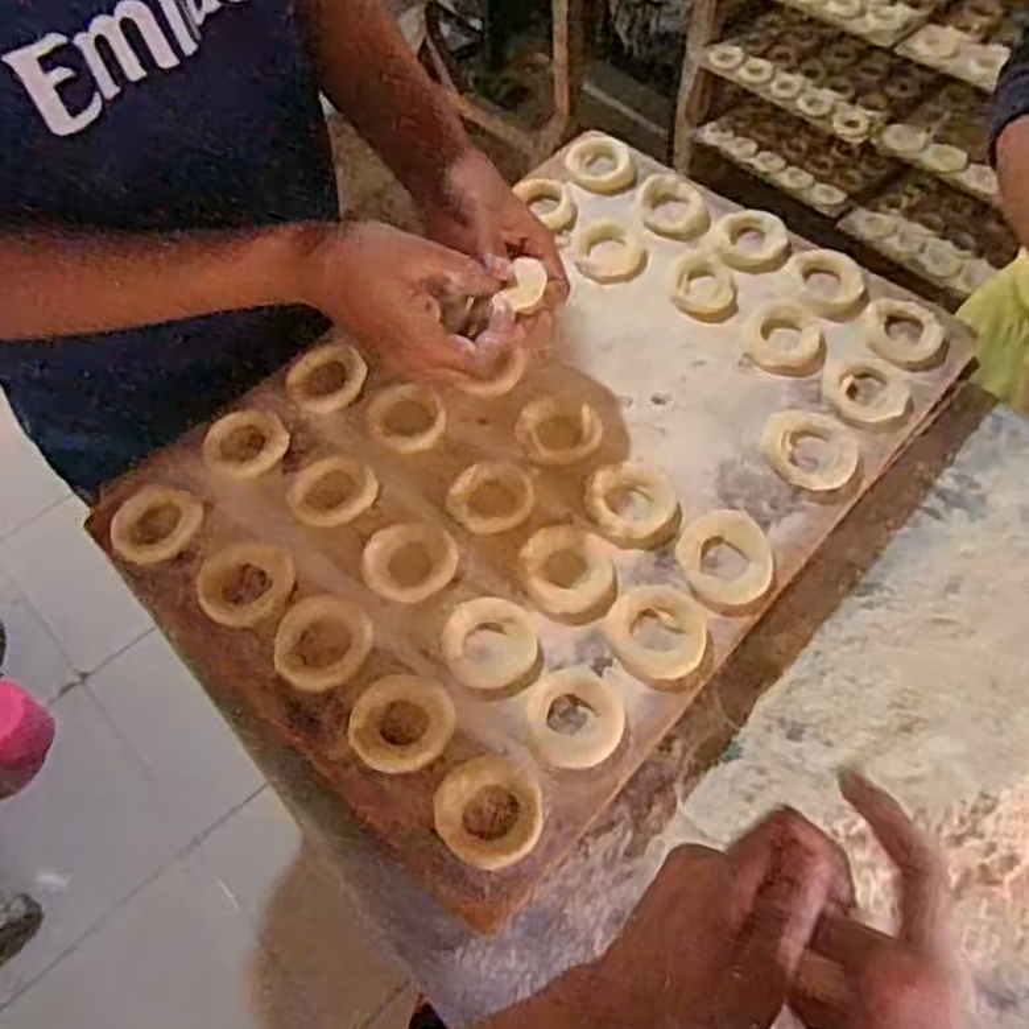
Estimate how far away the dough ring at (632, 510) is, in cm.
62.2
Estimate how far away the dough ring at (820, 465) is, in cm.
64.6
